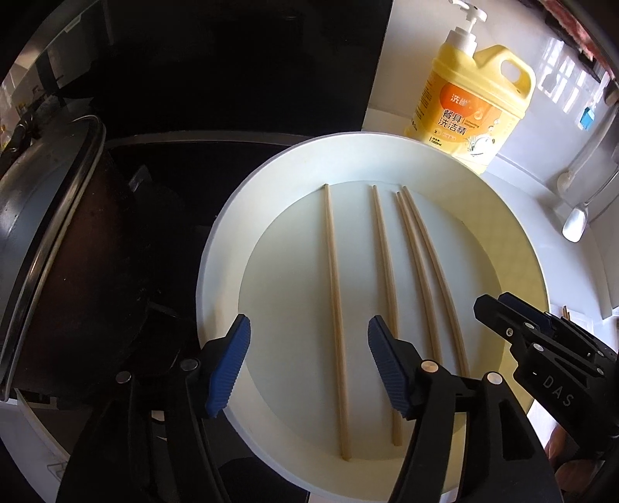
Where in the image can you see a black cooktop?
(174, 97)

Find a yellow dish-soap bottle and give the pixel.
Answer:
(472, 105)

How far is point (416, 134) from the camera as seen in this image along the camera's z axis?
9.81 inches

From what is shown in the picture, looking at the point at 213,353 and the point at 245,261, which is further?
the point at 245,261

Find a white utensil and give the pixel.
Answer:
(575,224)

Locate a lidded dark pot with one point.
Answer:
[50,232]

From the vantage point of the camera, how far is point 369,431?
13.5cm

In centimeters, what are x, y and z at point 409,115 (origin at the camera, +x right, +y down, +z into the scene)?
(15.4, -22.1, 29.4)

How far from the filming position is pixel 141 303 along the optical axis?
116 millimetres

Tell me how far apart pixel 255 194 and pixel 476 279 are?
221 millimetres

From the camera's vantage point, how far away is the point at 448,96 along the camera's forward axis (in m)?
0.181

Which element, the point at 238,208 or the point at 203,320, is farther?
the point at 238,208

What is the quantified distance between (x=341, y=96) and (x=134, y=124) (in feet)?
1.104

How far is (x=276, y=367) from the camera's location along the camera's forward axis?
15.3 centimetres

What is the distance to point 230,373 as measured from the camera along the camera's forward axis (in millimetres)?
84

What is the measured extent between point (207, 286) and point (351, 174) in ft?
0.564

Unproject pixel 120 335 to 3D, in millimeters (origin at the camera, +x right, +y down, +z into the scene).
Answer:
(-106, 43, 97)

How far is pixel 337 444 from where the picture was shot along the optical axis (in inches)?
5.09

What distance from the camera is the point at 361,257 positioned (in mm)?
195

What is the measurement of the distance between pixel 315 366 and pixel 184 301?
10.1 cm

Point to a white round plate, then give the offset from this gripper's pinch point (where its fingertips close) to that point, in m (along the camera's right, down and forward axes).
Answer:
[217, 271], offset (-0.055, -0.027, 0.004)

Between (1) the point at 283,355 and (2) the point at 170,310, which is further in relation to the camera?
(1) the point at 283,355
